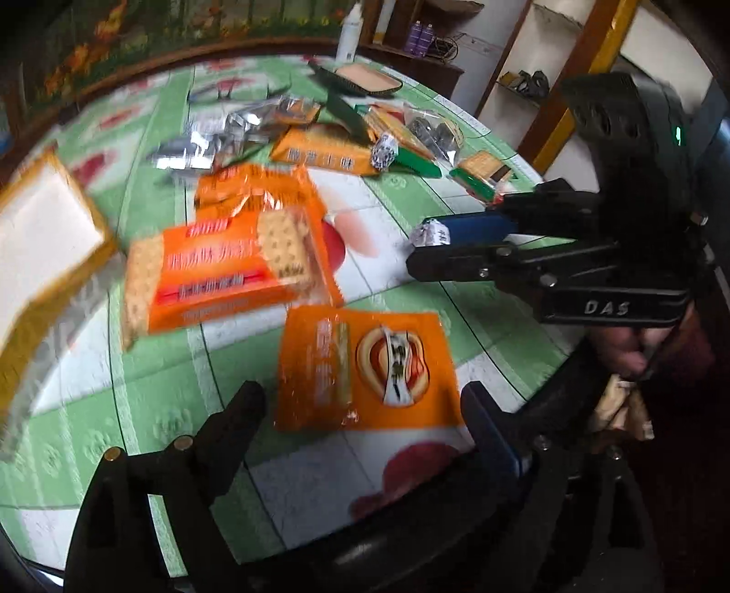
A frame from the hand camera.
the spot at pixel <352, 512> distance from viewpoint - 9.8 cm
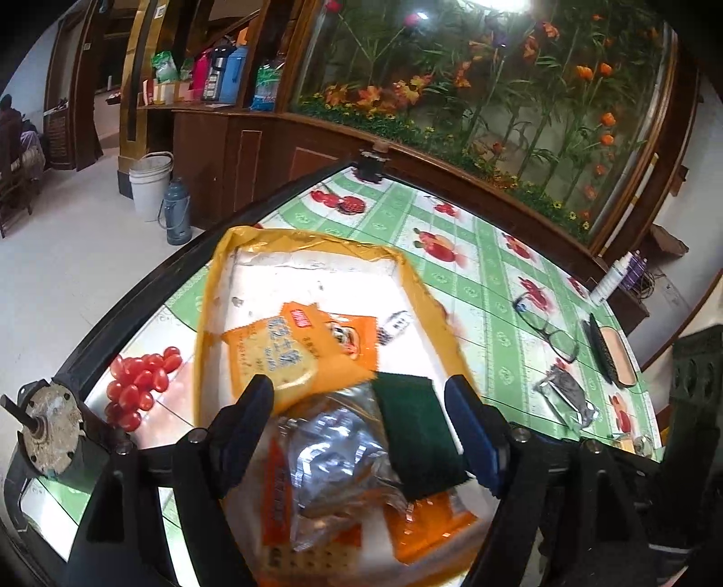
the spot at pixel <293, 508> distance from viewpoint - 10.6 cm
